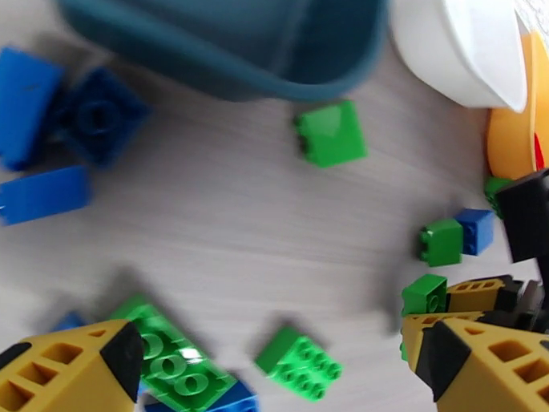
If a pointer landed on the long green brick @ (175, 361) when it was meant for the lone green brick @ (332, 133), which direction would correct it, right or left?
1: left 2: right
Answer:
2
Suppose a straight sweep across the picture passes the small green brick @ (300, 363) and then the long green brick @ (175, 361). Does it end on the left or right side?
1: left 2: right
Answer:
1
